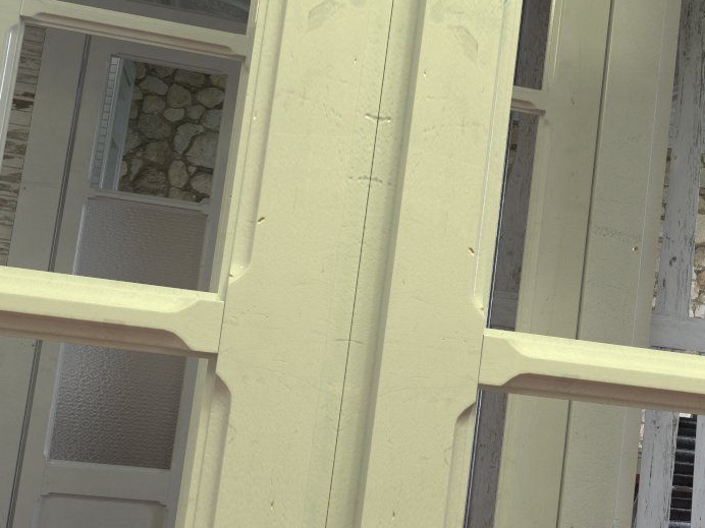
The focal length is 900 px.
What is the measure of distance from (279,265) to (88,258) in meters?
2.42

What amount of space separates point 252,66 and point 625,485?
3.78ft

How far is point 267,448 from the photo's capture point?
556mm

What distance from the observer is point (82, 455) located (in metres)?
2.82

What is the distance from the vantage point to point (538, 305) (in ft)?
4.86

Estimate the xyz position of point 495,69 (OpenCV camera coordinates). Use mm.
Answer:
(95, -129, 593)

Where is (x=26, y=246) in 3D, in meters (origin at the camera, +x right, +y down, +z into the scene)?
(-0.99, -0.05, 2.82)

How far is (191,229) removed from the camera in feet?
9.55

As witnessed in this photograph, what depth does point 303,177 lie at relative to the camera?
0.57 meters

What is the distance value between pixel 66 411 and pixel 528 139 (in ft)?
5.75

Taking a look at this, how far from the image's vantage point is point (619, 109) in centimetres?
151

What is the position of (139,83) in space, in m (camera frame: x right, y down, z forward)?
(-0.68, -0.57, 2.91)

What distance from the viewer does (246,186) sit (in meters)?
0.57

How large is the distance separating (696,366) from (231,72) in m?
2.51

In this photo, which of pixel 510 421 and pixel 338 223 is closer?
pixel 338 223

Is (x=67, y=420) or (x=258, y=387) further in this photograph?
(x=67, y=420)

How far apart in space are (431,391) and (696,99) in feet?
9.80

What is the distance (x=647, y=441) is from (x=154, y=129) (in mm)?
1977

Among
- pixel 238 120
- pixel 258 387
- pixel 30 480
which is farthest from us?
pixel 30 480

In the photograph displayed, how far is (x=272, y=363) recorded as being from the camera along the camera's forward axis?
22.0 inches

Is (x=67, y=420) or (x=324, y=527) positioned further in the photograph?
(x=67, y=420)

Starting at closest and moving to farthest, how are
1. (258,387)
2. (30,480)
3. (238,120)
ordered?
(258,387)
(238,120)
(30,480)

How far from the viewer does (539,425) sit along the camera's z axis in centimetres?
147
